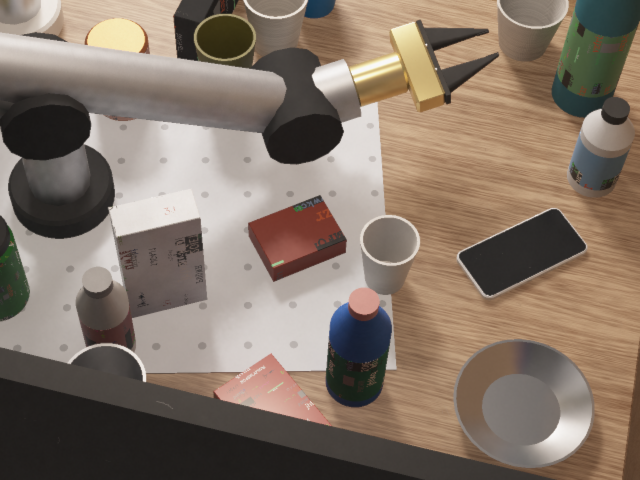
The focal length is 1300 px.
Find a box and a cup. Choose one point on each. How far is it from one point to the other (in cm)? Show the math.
Box: at (297, 238), depth ≈ 146.8 cm
Cup: at (388, 248), depth ≈ 146.9 cm
Difference in the image plane ≈ 10.3 cm
Depth difference = 146.9 - 146.8 = 0.1 cm
Straight-line distance = sqrt(difference in the image plane^2 + depth difference^2) = sqrt(10.3^2 + 0.1^2) = 10.3 cm
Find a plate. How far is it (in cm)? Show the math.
Location: (524, 403)
Edges: (474, 353), (573, 453)
Span in the image = sqrt((573 - 474)^2 + (453 - 353)^2) = 141 px
Actual span ≈ 14.9 cm
Distance = focal length * actual span / span in the image = 1300 * 14.9 / 141 = 137.4 cm
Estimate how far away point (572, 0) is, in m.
2.601
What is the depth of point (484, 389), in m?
1.404
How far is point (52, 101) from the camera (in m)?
1.308
